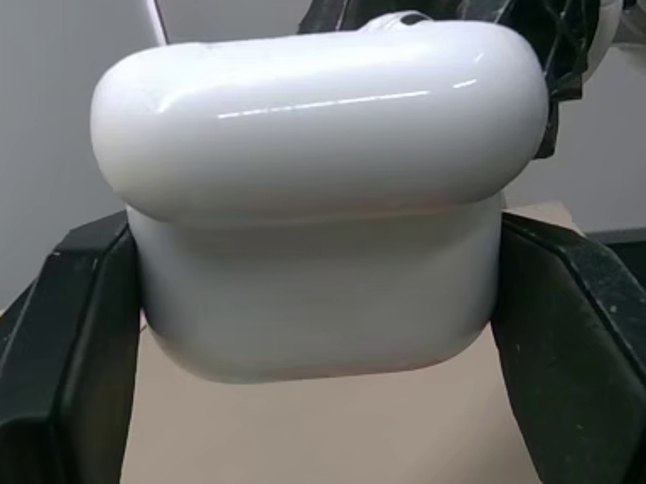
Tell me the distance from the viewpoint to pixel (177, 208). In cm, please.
7.4
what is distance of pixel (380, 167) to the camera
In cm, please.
7.2
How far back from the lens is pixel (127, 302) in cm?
8.3
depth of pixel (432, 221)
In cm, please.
8.4
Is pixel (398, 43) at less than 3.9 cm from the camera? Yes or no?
No.
